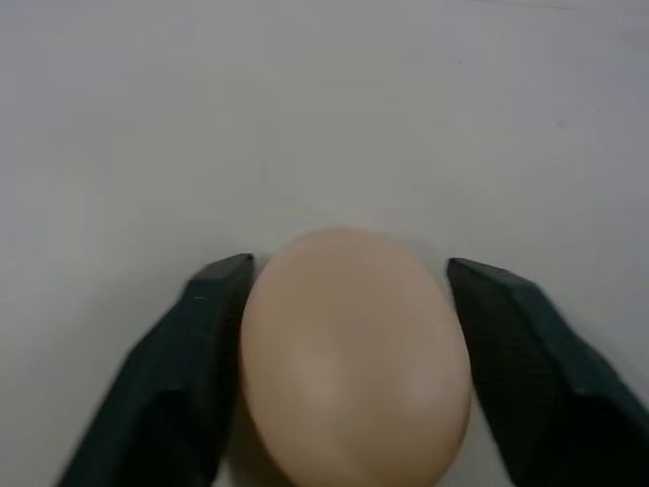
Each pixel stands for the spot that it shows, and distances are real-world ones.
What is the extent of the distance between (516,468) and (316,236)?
2.31 inches

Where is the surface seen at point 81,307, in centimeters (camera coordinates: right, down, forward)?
(-5.1, 1.4, 8.4)

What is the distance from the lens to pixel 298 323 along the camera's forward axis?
72 mm

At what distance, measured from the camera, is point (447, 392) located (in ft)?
0.223

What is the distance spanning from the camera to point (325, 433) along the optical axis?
0.064m

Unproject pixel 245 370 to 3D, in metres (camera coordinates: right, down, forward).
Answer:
(-0.014, 0.024, 0.075)

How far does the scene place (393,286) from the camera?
0.251ft

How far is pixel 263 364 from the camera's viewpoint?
2.85 inches

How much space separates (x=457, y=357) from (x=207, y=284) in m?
0.048

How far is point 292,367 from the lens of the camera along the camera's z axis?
69 millimetres

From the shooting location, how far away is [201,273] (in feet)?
0.271

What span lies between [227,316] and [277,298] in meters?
0.010

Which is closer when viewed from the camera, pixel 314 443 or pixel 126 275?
pixel 314 443

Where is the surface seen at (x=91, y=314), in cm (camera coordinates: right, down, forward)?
(-4.8, 1.5, 8.3)

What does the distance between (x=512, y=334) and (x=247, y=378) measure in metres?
0.048

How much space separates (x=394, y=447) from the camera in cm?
6.3

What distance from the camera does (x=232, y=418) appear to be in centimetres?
7.4

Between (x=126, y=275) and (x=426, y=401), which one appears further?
(x=126, y=275)

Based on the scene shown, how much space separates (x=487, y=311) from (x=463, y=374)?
0.57 inches

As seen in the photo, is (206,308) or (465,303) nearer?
(206,308)
